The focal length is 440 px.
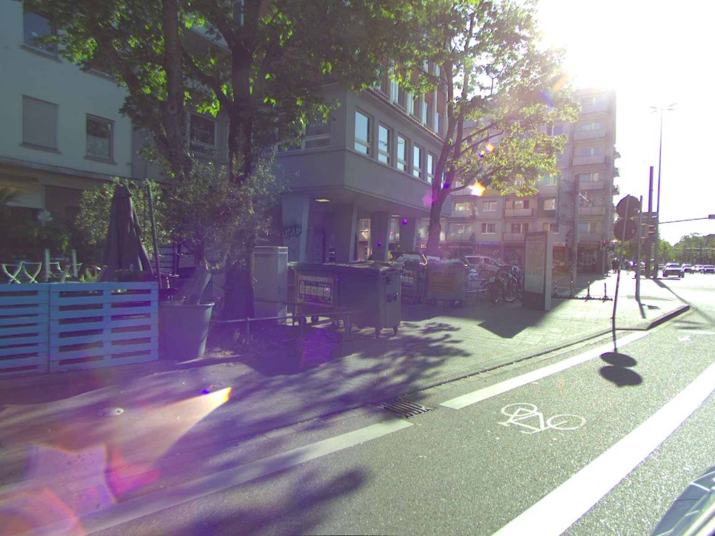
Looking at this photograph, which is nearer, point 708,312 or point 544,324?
point 544,324

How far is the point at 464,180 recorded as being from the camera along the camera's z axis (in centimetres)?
1612

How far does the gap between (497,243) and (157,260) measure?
56134 mm

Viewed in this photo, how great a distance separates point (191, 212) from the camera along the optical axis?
5637 mm

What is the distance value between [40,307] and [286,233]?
14548 millimetres

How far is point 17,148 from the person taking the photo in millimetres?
13659

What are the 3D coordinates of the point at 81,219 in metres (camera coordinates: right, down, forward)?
(-4.83, -0.81, 7.66)

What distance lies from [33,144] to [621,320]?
59.3 feet

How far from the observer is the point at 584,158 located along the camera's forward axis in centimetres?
5076

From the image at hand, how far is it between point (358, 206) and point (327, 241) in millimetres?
6115

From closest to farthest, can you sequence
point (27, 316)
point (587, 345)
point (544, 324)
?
point (27, 316) → point (587, 345) → point (544, 324)

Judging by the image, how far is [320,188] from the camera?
18212 millimetres

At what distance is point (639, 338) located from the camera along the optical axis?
29.9ft

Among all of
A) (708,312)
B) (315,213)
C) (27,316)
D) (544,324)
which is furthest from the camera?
(315,213)

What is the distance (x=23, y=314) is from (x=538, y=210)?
55.7m

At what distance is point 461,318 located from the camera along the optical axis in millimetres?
10844

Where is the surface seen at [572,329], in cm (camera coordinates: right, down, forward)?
(474, 130, 988)

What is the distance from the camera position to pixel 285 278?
934 centimetres

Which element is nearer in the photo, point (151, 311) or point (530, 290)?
point (151, 311)

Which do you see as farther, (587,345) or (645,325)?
(645,325)

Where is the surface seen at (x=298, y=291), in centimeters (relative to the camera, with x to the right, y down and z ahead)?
(-125, 47, 941)

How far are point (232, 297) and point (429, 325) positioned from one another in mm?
4227

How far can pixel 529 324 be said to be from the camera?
1043 centimetres
